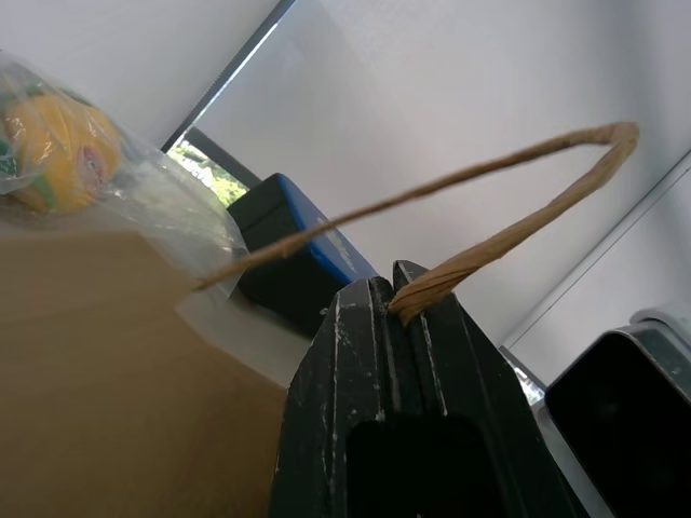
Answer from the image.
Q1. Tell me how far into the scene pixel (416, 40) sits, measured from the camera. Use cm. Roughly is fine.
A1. Estimated at 82 cm.

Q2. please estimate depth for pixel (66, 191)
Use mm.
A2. Its depth is about 347 mm.

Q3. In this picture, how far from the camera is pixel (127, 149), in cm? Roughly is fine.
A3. Somewhere near 43 cm.

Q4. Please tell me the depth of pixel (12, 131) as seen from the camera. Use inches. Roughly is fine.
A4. Somewhere near 12 in.

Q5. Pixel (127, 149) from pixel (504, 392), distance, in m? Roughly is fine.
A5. ~0.46 m

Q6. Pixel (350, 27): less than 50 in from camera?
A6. yes

